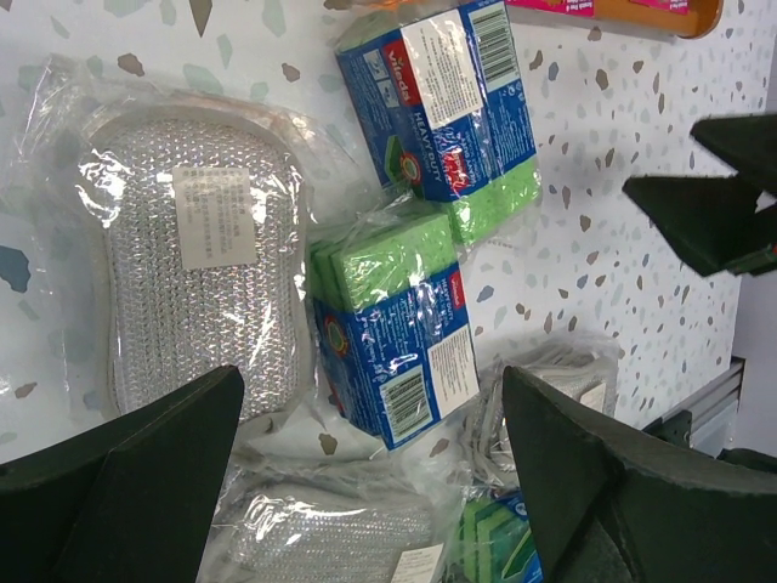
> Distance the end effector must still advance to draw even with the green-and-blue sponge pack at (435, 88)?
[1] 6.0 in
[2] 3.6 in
[1] 6.0 in
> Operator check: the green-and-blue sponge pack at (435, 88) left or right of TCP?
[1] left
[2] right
[2] right
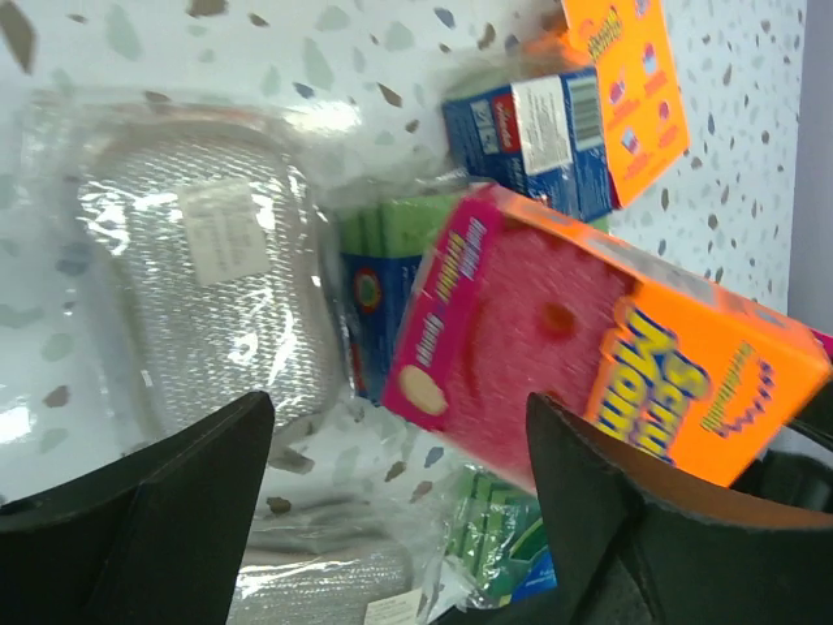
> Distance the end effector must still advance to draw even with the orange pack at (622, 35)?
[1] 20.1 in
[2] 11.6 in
[2] 11.6 in
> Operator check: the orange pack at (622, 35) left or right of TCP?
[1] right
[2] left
[1] right
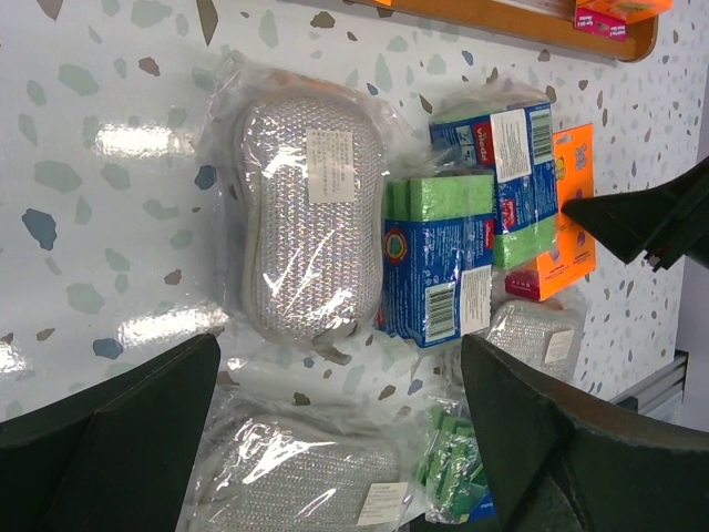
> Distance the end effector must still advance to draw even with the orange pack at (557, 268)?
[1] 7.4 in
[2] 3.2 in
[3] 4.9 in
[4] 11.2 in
[1] 7.4 in
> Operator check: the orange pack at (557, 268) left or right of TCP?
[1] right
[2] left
[1] right
